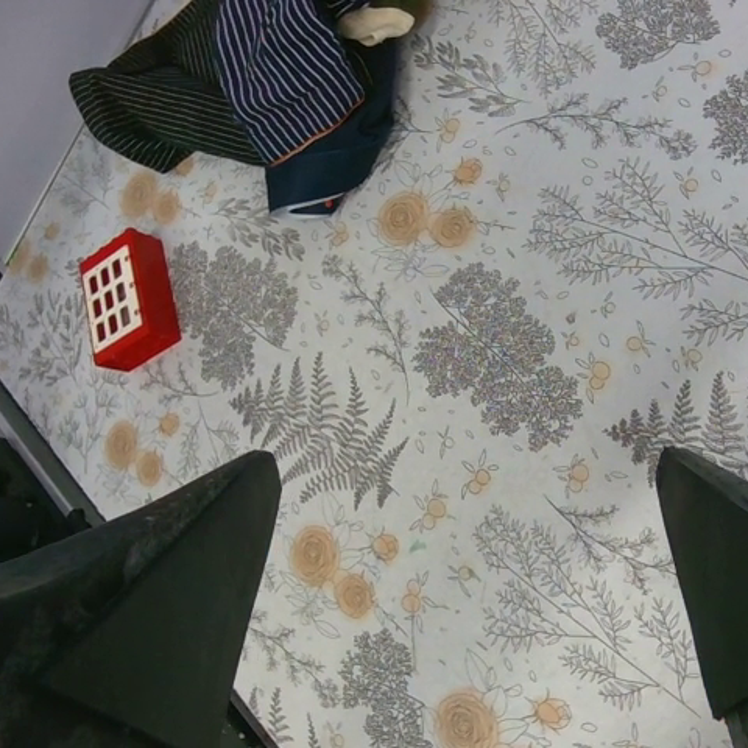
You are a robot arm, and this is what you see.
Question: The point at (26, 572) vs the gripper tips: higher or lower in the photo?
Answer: Lower

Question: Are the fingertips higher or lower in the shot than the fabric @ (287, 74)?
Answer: Lower

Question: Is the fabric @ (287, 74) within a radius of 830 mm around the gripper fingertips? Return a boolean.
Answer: True

